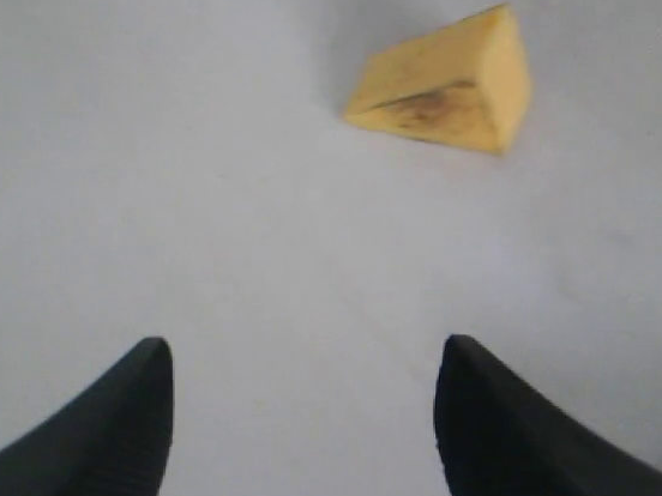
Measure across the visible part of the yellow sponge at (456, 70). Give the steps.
Real size ≈ 6.5 cm
Endpoints: (374, 56), (530, 84)
Apparent size = sqrt((530 - 374)^2 + (84 - 56)^2) = 158 px
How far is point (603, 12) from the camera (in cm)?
26.1
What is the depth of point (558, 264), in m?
0.22
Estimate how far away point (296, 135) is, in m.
0.26
